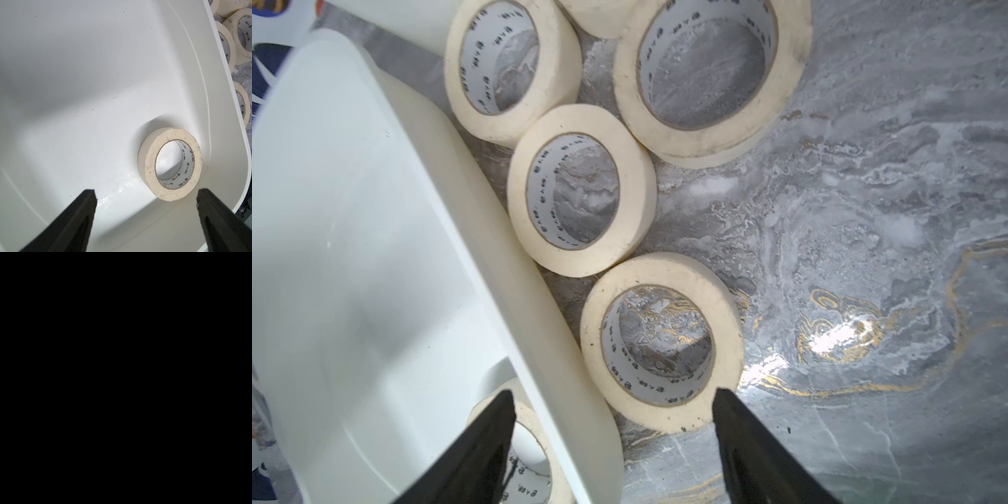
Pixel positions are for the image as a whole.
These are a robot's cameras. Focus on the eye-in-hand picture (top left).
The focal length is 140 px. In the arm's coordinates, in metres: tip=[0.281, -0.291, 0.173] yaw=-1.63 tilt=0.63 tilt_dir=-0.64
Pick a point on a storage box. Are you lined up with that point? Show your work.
Storage box: pixel (79, 87)
Where the gripper would land if lowered straight down: (112, 154)
Gap right in the picture ≈ -0.053 m
Gap up in the picture ≈ 0.102 m
Picture right, in the arm's axes = (cos(yaw), sin(yaw)) = (cos(-1.63), sin(-1.63)) = (-0.059, -0.998)
Picture up, in the arm's axes = (-sin(yaw), cos(yaw)) = (0.998, -0.059)
Move = gap right × picture right + gap up × picture up = -0.053 × (-0.059, -0.998) + 0.102 × (0.998, -0.059) = (0.105, 0.047) m
Goal = tip + move = (0.281, -0.291) + (0.105, 0.047) = (0.386, -0.244) m
Distance to move = √(0.105² + 0.047²) = 0.115 m
Lined up (within 0.02 m)? 0.115 ≥ 0.02, so no
